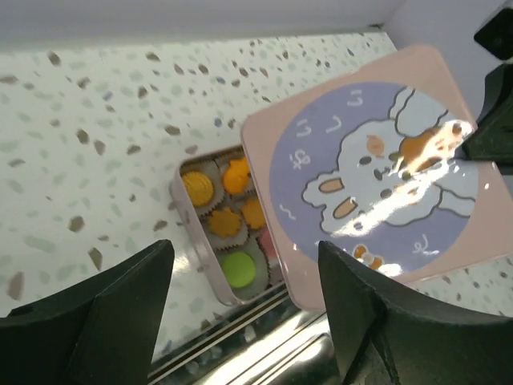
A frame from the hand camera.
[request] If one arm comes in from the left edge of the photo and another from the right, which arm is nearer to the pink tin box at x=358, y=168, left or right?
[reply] right
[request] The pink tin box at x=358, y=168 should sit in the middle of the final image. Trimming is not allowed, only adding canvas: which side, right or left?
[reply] right
